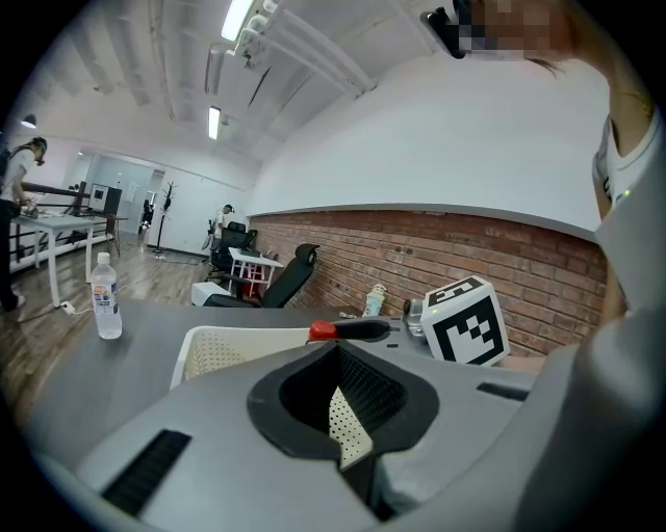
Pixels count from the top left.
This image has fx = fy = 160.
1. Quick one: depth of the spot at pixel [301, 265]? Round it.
1.21 meters
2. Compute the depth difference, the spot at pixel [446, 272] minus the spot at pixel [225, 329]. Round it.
0.44 meters
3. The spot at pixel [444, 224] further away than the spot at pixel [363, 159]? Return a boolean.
false
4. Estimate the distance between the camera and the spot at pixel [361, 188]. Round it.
0.98 meters
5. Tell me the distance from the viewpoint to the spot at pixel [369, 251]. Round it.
1.03 meters
